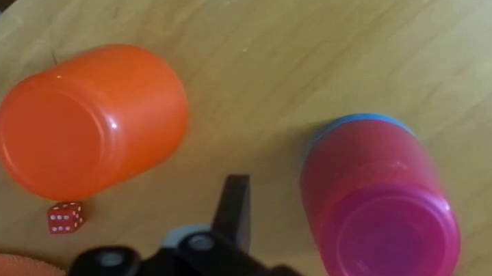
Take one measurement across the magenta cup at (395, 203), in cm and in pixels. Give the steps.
Actual size ~ 5.7 cm
Endpoints: (312, 234), (442, 187)
Size in the image = sqrt((442 - 312)**2 + (234 - 187)**2) = 138 px
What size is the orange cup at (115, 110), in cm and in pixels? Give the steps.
Actual size ~ 10.1 cm
Endpoints: (2, 163), (179, 81)
Size in the image = sqrt((179 - 2)**2 + (163 - 81)**2) = 195 px
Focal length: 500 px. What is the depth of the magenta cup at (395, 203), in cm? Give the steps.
Distance from the camera = focal length * actual size / size in the image = 500 * 5.7 / 138 = 20.7 cm
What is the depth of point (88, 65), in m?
0.24
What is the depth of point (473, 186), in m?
0.30
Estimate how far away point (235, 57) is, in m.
0.29
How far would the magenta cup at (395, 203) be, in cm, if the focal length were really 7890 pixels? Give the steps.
Distance from the camera = focal length * actual size / size in the image = 7890 * 5.7 / 138 = 325.9 cm
